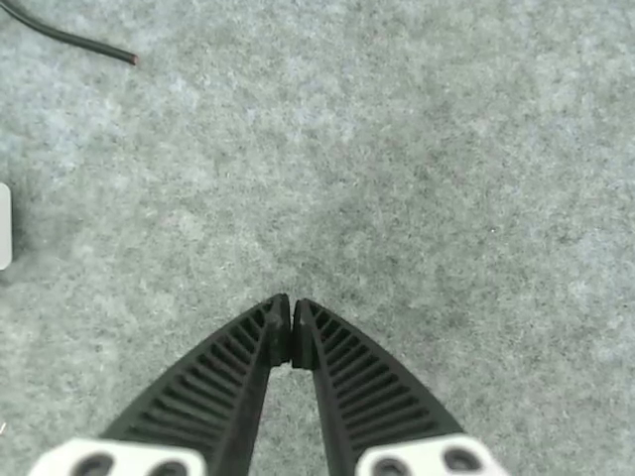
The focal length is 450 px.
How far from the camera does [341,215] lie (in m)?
0.165

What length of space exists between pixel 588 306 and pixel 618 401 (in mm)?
37

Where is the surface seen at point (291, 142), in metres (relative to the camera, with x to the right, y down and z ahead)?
(-0.013, -0.036, 0.165)

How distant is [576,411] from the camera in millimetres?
168

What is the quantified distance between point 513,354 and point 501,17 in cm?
13.2

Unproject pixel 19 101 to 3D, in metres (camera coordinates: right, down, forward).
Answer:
(-0.108, -0.048, 0.157)

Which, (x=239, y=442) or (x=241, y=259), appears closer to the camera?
(x=239, y=442)

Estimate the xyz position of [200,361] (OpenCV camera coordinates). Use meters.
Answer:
(-0.029, 0.028, 0.101)

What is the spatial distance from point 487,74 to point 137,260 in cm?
14.9

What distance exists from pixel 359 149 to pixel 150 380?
0.110 m

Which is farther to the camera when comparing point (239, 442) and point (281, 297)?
point (281, 297)

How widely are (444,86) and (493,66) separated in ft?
0.072

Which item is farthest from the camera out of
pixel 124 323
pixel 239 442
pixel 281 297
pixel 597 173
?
pixel 597 173

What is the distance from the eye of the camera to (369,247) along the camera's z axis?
165 millimetres

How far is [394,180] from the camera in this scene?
0.553 feet

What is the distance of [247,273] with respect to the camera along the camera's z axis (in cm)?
15.9

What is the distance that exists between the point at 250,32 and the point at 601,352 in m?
0.180

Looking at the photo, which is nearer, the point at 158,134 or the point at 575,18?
the point at 158,134

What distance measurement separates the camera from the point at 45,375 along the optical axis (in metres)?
0.149

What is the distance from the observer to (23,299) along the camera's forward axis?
0.495 ft

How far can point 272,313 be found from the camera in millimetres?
122

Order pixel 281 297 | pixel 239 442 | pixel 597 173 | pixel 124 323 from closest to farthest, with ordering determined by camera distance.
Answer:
pixel 239 442
pixel 281 297
pixel 124 323
pixel 597 173

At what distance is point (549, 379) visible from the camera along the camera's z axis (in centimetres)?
16.8
